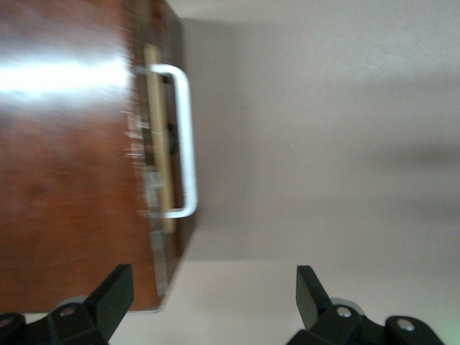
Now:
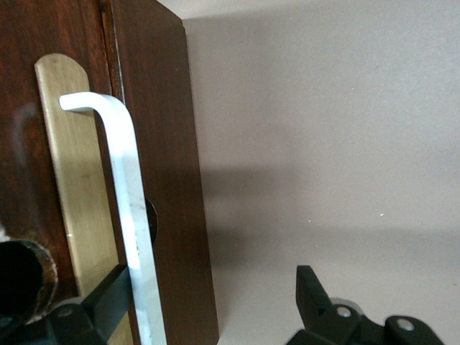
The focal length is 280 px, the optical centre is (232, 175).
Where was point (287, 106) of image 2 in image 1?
[244, 81]
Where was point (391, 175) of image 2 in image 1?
[297, 124]
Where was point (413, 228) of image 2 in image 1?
[306, 153]
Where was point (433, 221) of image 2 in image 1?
[315, 149]
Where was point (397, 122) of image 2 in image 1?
[301, 95]
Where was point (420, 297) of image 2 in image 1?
[308, 190]
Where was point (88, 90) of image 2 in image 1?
[158, 60]
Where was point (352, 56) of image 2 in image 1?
[281, 56]
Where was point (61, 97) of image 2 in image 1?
[154, 63]
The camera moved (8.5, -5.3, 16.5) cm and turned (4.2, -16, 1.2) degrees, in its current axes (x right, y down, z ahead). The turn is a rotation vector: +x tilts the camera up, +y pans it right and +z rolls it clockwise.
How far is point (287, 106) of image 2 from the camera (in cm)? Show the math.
Same point in image 1: (244, 81)
Lens distortion: small
With the camera's turn undone = (244, 81) rotated by (-4.2, 16, -1.2) degrees = (322, 98)
Disparity in x = 322 - 287 = 35 px
Pixels from centre = 322 - 232 = 90 px
Depth = (focal length × move right - pixels from centre × move ahead) / disparity = (280 × 8.5 - 90 × 16.5) / 35 = (2380 - 1485) / 35 = 895 / 35 = 25.6 cm
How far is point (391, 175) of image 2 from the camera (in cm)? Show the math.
Same point in image 1: (297, 124)
Lens distortion: small
With the camera's turn undone = (297, 124) rotated by (-4.2, 16, -1.2) degrees = (385, 138)
Disparity in y = 138 - 175 = -37 px
Pixels from centre = 138 - 175 = -37 px
Depth = (focal length × move down - pixels from centre × move ahead) / disparity = (280 × (-5.3) - (-37) × 16.5) / (-37) = (-1484 - (-610.5)) / (-37) = -873.5 / (-37) = 23.6 cm
